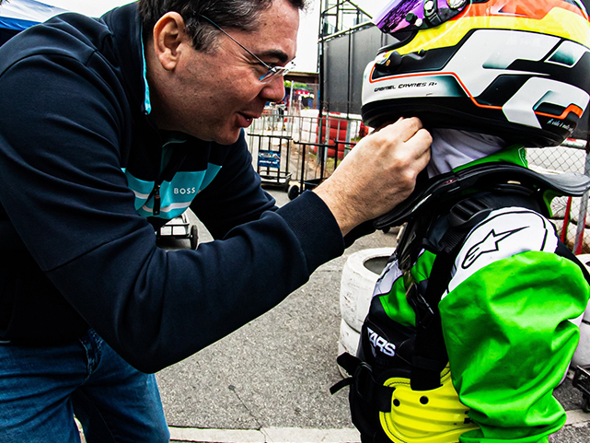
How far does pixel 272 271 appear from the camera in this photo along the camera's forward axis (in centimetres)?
121

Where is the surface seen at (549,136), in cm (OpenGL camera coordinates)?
(66, 22, -151)

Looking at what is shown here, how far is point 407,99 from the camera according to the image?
1.49 meters

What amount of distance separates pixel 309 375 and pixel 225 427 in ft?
2.88

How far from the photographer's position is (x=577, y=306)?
128 cm

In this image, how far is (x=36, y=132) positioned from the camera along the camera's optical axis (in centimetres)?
117

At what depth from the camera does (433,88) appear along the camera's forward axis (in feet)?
4.74

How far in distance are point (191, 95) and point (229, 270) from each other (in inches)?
19.1

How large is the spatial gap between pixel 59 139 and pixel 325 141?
11280 millimetres

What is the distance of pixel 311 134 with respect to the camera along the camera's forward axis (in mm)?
18734

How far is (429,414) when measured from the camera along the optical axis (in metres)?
1.44

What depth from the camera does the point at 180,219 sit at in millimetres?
6814

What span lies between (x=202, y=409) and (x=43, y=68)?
2.69 meters

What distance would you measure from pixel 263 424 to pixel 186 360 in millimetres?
969

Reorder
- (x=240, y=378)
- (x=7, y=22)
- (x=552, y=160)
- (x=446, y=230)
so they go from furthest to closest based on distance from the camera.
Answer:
(x=7, y=22) → (x=552, y=160) → (x=240, y=378) → (x=446, y=230)

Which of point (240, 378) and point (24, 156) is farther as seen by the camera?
point (240, 378)

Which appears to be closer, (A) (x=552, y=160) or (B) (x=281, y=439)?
(B) (x=281, y=439)

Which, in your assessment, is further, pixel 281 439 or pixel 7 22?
pixel 7 22

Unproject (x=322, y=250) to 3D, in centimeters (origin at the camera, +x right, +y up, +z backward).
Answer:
(6, -6, -125)

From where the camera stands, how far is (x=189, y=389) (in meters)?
3.74

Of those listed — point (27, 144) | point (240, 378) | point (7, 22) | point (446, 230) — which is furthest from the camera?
point (7, 22)

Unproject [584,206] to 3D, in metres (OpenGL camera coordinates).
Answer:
(2.74, 0.13, -5.50)

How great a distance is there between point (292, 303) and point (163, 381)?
5.88 ft
